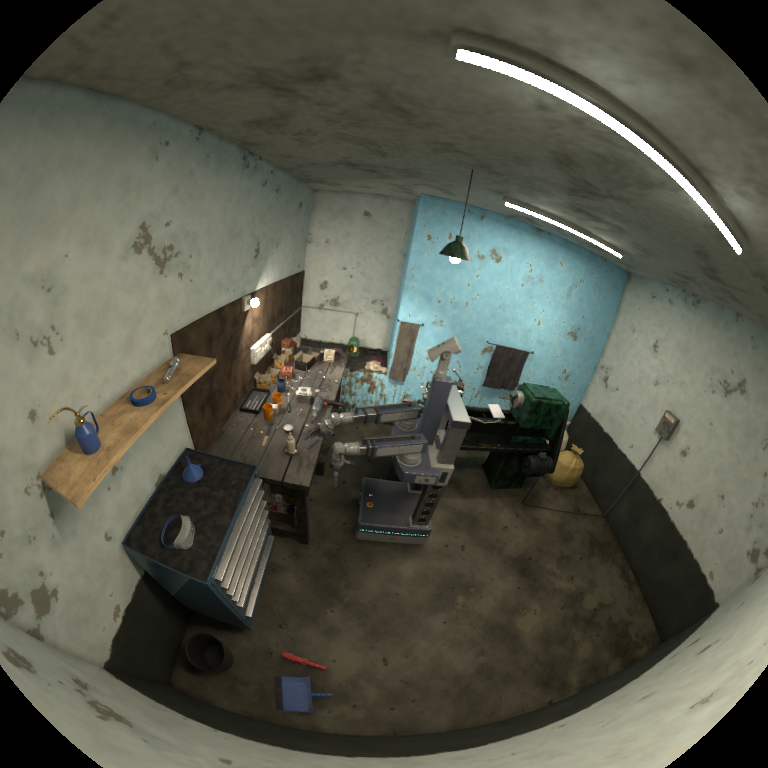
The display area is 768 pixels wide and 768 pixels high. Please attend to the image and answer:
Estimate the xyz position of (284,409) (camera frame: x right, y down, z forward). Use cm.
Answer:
(-75.0, 19.2, 207.1)

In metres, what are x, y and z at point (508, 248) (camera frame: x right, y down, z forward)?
(1.242, -1.352, 2.459)

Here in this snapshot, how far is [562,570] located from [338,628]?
77.19 inches

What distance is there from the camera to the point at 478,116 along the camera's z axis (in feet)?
2.061

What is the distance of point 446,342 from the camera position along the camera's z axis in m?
1.492

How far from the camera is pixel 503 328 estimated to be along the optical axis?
286.7cm

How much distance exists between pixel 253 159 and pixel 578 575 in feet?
13.567

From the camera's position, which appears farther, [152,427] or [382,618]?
[382,618]

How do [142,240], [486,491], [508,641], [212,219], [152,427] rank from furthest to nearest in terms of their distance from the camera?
[486,491] → [508,641] → [212,219] → [152,427] → [142,240]

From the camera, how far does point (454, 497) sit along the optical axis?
2.584m

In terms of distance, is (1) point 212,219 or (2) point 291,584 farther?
(2) point 291,584

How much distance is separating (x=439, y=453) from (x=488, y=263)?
1976 millimetres

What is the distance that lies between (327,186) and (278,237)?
949 mm

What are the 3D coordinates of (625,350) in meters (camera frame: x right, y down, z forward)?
(2.856, -0.396, 2.534)

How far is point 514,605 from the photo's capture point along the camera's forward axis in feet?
5.198

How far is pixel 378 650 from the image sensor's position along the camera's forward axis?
4.141ft

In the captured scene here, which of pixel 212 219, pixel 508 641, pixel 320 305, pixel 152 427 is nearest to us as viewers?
pixel 152 427

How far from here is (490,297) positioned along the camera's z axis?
8.903ft

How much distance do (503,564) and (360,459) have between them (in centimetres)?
172.5

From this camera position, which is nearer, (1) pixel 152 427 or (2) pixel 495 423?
(1) pixel 152 427

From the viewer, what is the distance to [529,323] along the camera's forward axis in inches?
111.21

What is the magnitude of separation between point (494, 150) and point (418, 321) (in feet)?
6.610

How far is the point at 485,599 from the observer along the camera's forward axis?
164.6cm
